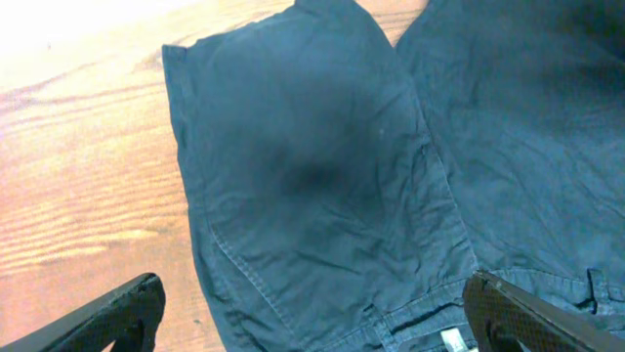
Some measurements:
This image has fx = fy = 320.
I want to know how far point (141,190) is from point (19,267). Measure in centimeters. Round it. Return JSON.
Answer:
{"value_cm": 16}
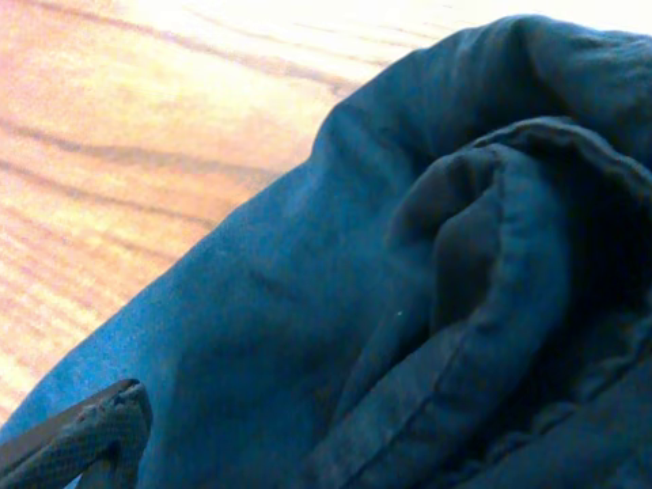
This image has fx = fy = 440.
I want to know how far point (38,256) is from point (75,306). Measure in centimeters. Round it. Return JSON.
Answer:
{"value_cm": 3}
